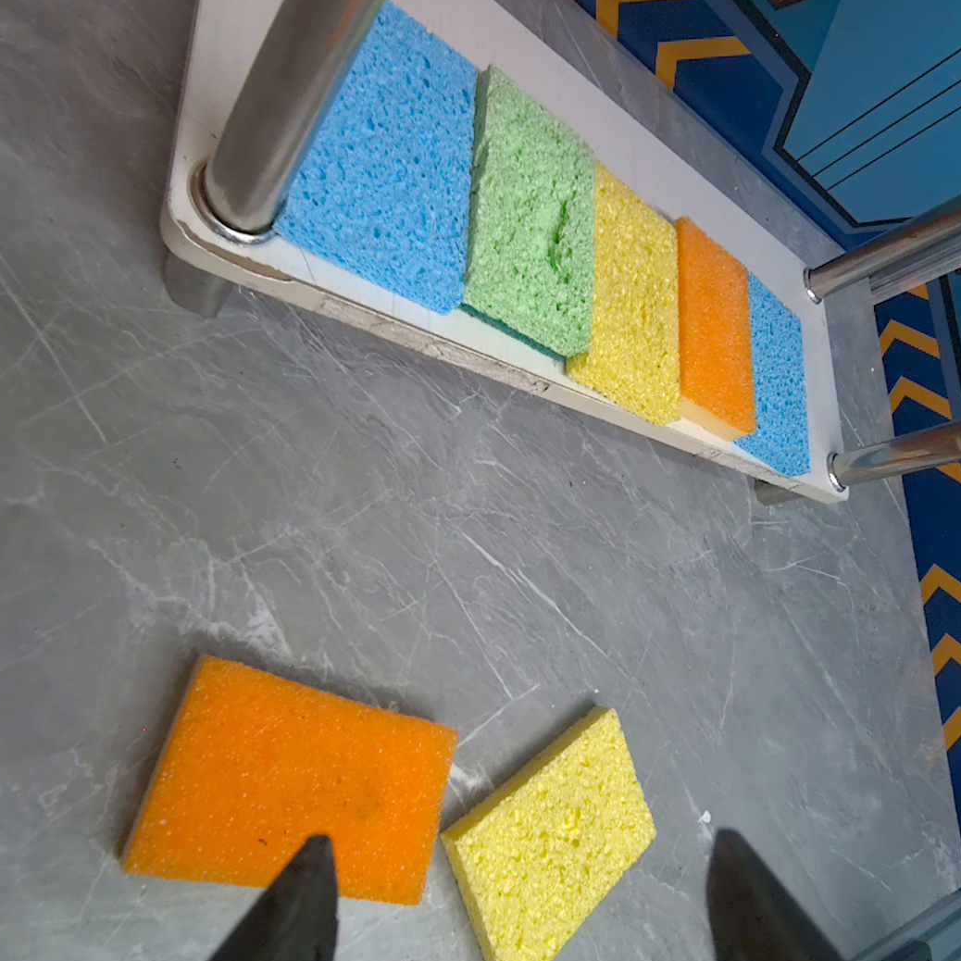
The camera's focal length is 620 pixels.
Prompt: If the end effector travels 36 centimetres straight along where it's pointed, does it stop short of the yellow sponge @ (544,844)? Yes or no?
Response: no

Prompt: Looking down the gripper's axis, how far ahead of the tips is the blue sponge @ (378,193), in centimetres? Digits only.
Response: 21.0

Prompt: Determine if the orange sponge @ (285,764) is positioned left of the end effector. Yes or no?
Response: yes

Prompt: Along the approach axis only, how far from the fingertips to the orange sponge @ (285,764), in centimetres? Digits only.
Response: 11.3

Prompt: vertical offset of the blue sponge @ (378,193) from the tool axis in the gripper frame, in centimetres? Digits only. Use signs: + is up.
Response: 8.3

